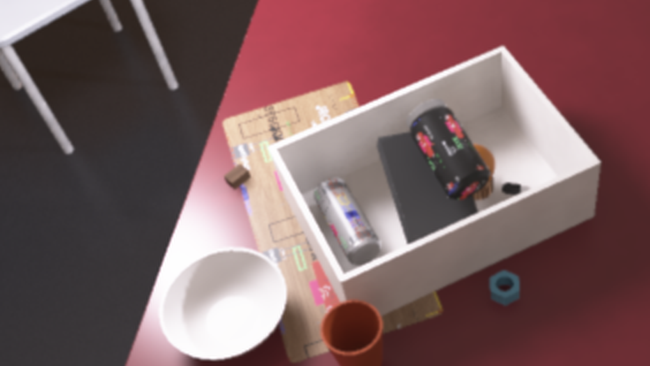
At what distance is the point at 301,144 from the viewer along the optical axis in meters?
1.309

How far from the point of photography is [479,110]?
1415mm

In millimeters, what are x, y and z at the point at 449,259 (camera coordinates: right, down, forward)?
(167, 102, 1198)

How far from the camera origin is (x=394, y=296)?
120.9cm

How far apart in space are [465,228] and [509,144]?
26.6 centimetres

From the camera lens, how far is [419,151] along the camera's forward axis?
4.150ft

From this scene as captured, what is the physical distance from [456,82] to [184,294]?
0.505m

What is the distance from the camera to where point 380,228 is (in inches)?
51.95

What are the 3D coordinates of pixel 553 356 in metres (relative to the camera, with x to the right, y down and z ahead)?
(0.298, 0.225, 1.148)

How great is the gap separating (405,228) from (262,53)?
20.91 inches

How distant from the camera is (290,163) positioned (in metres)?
1.328

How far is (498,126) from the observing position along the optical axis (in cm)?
140.4

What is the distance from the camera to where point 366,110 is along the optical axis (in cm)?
131.4

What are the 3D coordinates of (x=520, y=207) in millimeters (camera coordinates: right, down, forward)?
(258, 32, 1180)

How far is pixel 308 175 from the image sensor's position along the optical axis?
1.362 meters
